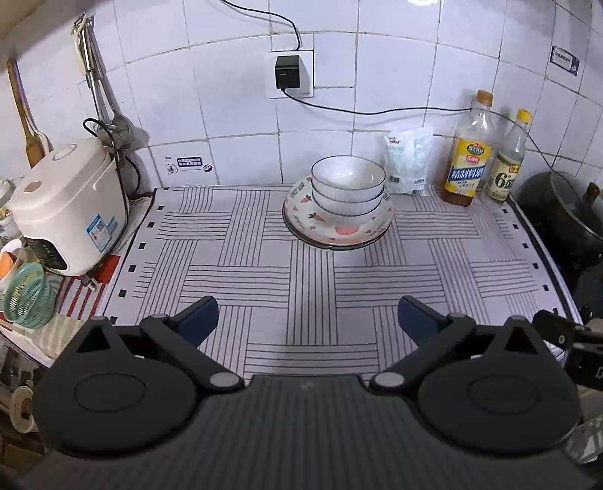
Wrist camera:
[INFO] depth margin the white bag @ (409, 162) over the white rice cooker @ (72, 204): 0.17 metres.
[INFO] lens-to-spot at (283, 245) distance: 0.51 metres.
[INFO] range to the spot at (227, 247): 0.50 metres.
